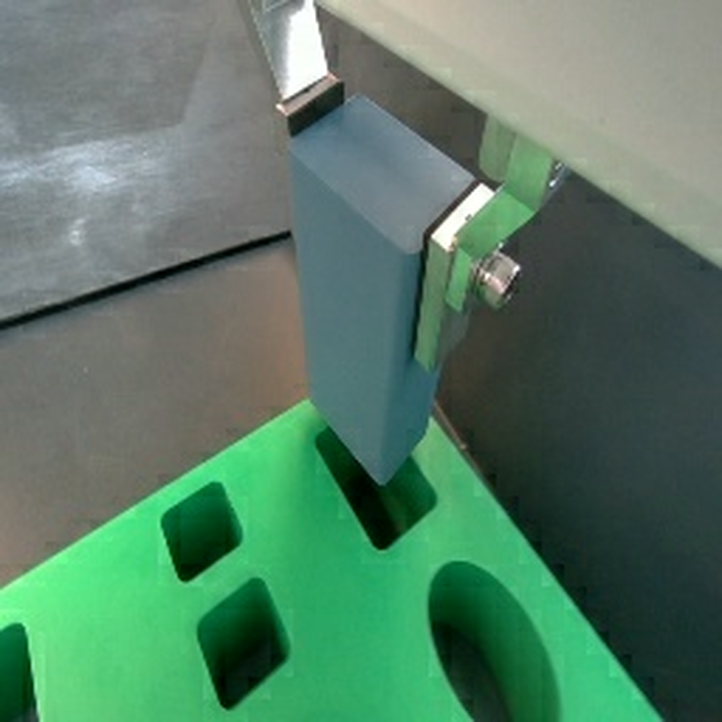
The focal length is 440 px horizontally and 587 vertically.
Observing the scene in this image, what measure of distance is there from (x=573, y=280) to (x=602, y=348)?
2.7 centimetres

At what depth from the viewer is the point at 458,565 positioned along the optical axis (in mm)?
181

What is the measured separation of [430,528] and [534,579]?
0.04 metres

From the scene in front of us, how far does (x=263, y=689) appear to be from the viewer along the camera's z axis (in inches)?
5.91

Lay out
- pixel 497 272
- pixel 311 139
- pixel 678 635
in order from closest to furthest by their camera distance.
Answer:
pixel 497 272
pixel 311 139
pixel 678 635

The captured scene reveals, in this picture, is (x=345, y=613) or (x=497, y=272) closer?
(x=497, y=272)

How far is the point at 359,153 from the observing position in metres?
0.12

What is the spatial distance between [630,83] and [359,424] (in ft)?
0.42

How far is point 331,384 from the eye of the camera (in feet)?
0.58

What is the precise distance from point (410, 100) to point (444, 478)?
19.4 centimetres

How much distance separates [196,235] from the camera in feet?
1.13

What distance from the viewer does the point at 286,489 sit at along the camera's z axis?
192 mm

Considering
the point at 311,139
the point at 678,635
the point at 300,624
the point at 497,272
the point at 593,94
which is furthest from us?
the point at 678,635

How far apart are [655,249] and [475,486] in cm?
10.5

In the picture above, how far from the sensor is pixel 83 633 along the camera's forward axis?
0.16m

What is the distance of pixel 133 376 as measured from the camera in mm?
285

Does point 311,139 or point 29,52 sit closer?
point 311,139

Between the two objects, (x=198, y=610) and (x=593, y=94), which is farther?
(x=198, y=610)

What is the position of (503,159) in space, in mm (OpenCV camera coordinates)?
(34, -35, 100)

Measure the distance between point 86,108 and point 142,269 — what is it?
3.76 inches

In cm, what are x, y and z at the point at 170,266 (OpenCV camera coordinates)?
(-14.0, -5.4, 33.6)

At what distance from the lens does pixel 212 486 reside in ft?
0.63

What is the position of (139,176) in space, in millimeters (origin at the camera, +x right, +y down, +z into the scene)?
(-161, -105, 330)
